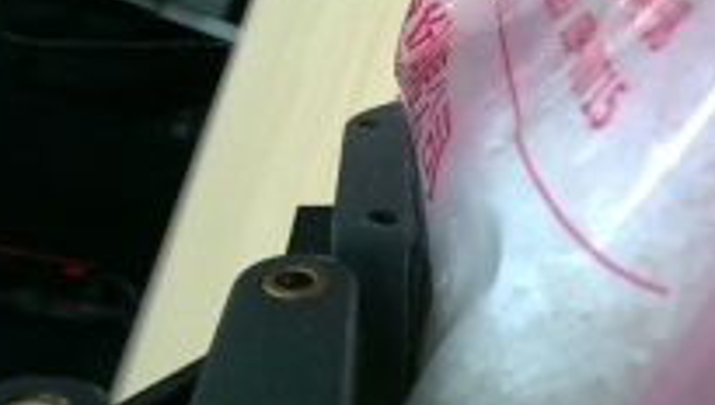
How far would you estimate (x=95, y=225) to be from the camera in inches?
74.11

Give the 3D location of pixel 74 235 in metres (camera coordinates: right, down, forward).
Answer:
(-0.678, 0.078, 1.887)

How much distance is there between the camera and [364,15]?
379 millimetres

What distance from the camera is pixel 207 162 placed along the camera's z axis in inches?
20.21

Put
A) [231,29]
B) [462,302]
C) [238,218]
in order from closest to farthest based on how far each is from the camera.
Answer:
[462,302] → [238,218] → [231,29]

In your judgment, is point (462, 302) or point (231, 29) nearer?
point (462, 302)

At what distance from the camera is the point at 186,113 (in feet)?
6.67

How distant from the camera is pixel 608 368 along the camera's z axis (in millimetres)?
63

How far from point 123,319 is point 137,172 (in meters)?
0.36

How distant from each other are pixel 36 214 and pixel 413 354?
1.91 metres

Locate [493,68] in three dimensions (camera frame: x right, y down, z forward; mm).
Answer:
(16, -16, 87)

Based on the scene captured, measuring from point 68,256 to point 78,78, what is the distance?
43.3 centimetres

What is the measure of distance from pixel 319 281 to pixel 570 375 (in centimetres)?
2.7

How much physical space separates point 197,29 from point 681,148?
1.71m

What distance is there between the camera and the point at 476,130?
3.35 inches

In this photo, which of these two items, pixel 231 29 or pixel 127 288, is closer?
pixel 231 29

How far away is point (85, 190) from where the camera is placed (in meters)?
1.83

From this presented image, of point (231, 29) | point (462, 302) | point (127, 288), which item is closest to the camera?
point (462, 302)

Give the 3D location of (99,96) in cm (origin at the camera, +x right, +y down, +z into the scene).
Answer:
(-63.4, -26.5, 191.5)

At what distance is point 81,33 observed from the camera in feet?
5.70

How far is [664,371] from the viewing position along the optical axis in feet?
0.20

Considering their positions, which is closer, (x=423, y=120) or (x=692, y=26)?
(x=692, y=26)

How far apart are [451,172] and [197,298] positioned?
408mm
